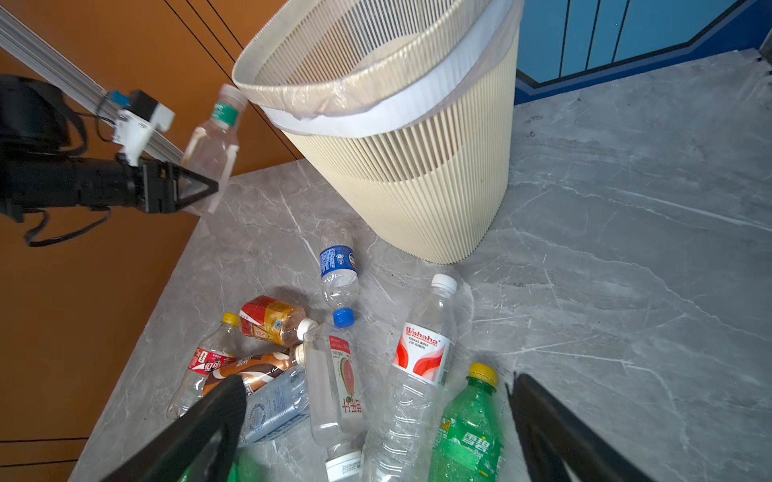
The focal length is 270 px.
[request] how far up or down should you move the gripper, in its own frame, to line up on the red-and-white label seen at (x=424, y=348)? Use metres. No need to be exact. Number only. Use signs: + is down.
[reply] 0.16
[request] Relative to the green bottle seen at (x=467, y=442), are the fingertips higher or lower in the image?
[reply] higher
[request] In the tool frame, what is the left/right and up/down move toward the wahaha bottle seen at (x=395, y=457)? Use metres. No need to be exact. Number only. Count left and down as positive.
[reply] (-0.02, 0.24)
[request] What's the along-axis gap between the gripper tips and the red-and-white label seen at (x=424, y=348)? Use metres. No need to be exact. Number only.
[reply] 0.15
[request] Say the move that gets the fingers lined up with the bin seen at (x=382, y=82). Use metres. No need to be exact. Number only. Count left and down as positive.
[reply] (-0.01, -0.09)
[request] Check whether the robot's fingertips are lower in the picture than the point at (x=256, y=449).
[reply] no
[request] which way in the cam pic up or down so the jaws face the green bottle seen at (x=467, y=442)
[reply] down
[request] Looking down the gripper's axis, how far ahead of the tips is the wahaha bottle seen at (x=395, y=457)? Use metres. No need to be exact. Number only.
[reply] 0.09
